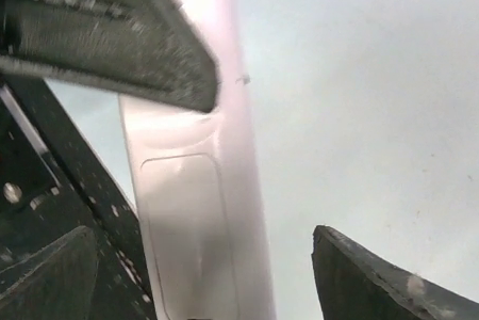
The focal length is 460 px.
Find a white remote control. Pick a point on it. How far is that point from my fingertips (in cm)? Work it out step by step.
Where the fingertips would meet: pixel (204, 238), depth ≈ 14.9 cm
White remote control: pixel (191, 150), depth ≈ 14.7 cm
Ahead = object depth - fingertip depth = 14.7 - 14.9 = -0.2 cm
Right of the fingertips ≈ -0.4 cm
Down from the fingertips ≈ -2.8 cm
Distance = sqrt(ahead^2 + right^2 + down^2) = sqrt((-0.2)^2 + (-0.4)^2 + (-2.8)^2) = 2.8 cm
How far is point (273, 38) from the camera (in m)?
0.469
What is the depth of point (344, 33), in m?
0.464
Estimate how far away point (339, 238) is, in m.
0.132
